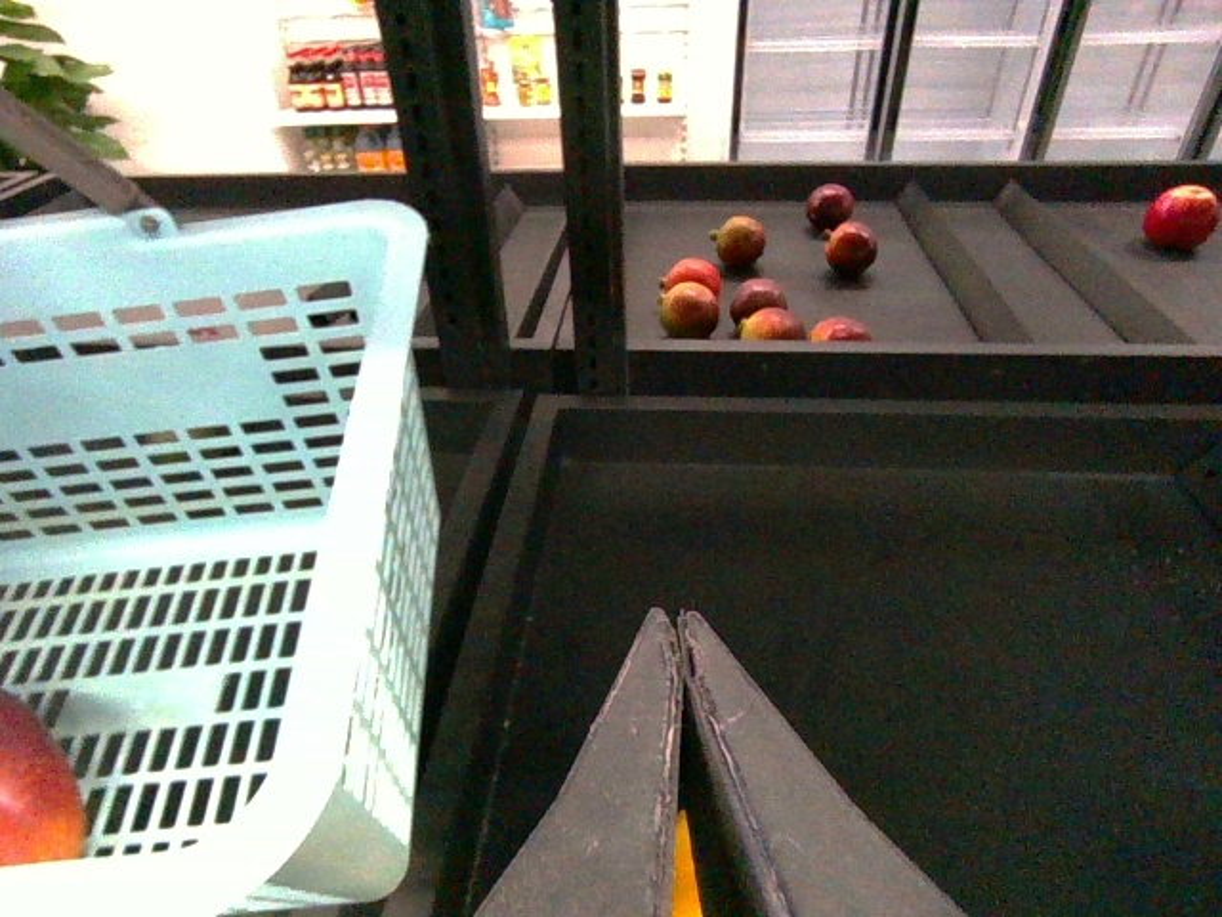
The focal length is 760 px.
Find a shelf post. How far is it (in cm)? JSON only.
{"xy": [426, 37], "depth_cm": 61.9}
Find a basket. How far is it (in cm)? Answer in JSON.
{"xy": [218, 511], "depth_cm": 45.7}
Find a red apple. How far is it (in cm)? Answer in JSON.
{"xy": [1180, 218], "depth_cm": 103.9}
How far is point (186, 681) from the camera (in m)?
0.407
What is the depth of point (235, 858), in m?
0.165
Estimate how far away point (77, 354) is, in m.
0.400
